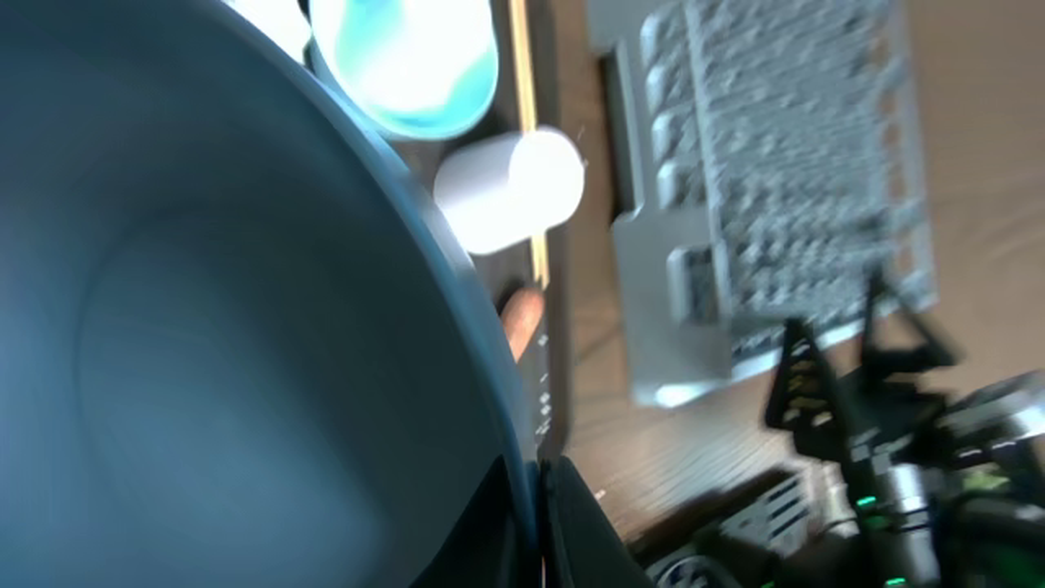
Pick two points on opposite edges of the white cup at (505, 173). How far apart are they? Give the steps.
True size ≈ 6.6 cm
Opposite edges: (491, 139), (531, 236)
Apparent size = √((531 - 491)² + (236 - 139)²) = 105 px
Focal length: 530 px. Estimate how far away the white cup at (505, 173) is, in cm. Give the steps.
Depth = focal length · true size / apparent size = 530 · 6.6 / 105 = 33.3 cm
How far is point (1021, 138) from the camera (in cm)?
72.0
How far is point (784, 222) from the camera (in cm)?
63.5
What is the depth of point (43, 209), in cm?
13.3
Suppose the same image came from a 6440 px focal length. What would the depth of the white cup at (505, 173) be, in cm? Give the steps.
Depth = focal length · true size / apparent size = 6440 · 6.6 / 105 = 404.8 cm
